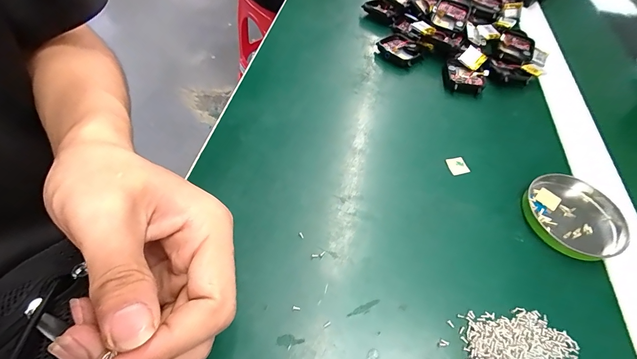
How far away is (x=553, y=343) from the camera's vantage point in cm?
17.8

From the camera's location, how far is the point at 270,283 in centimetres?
19.1

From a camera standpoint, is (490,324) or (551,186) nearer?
(490,324)

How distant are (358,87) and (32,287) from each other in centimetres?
30.3

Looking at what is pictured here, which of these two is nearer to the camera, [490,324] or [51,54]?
[490,324]

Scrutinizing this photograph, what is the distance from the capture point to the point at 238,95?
293mm

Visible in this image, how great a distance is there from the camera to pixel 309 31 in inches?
14.35

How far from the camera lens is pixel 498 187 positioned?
24.8cm

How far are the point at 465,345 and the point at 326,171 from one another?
141mm

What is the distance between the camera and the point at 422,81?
0.316 metres

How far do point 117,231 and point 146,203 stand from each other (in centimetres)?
1.7

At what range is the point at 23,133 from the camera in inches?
9.70

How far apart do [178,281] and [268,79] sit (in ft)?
0.727

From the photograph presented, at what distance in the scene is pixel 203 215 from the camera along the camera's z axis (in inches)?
5.50

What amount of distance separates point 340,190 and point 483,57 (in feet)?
0.693

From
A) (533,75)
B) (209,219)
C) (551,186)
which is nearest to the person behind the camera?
(209,219)

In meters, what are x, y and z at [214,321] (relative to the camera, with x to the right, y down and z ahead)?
(-0.040, 0.054, 0.120)

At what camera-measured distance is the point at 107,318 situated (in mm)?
109

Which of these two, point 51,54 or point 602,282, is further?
point 51,54

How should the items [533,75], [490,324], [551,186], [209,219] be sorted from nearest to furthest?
[209,219] < [490,324] < [551,186] < [533,75]

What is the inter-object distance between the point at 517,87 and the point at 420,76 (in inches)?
3.85

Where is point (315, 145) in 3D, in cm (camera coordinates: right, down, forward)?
(-0.3, -2.8, 26.0)

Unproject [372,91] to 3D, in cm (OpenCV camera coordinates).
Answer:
(5.2, -8.6, 30.5)
